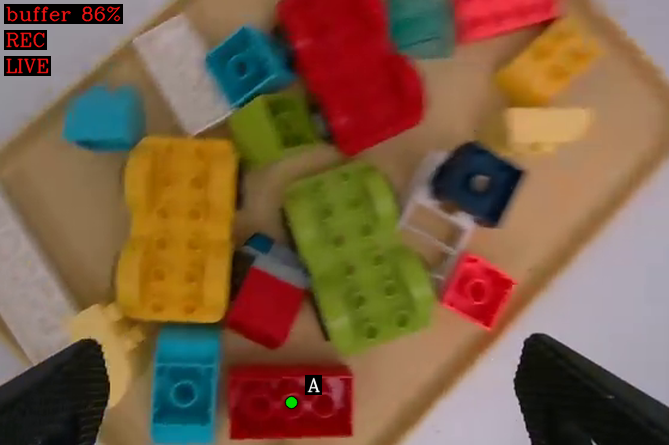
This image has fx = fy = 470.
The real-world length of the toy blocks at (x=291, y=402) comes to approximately 0.067 m.
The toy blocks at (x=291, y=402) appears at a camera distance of 0.246 m.
